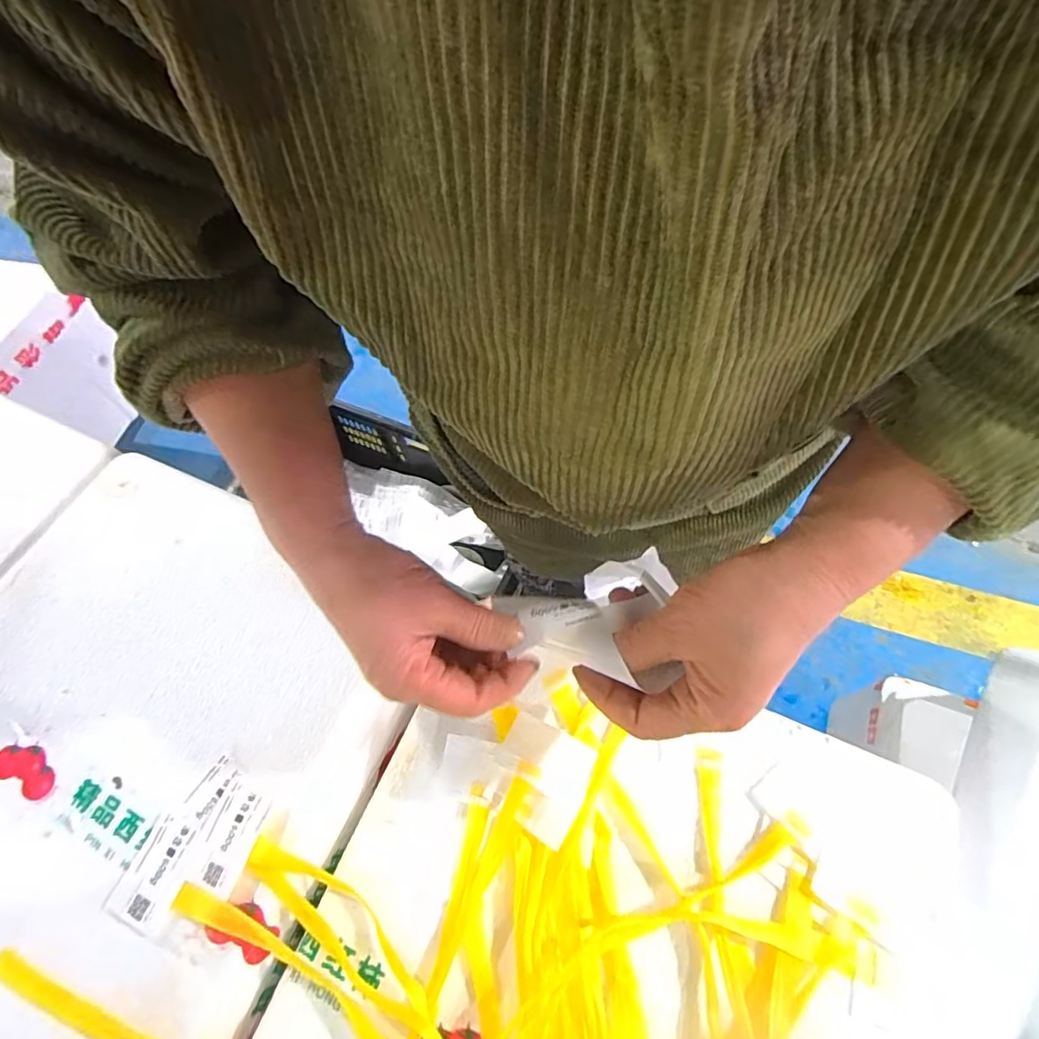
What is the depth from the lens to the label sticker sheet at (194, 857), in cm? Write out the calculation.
Edge pixels: (248, 776), (142, 934)
Actual size across the line of sight ~ 12.4 cm
Size in pixels = sqrt((248 - 142)**2 + (934 - 776)**2) = 190 px
Focal length ~ 550 px
Distance from the camera = focal length * actual size / size in pixels = 550 * 12.4 / 190 = 35.9 cm
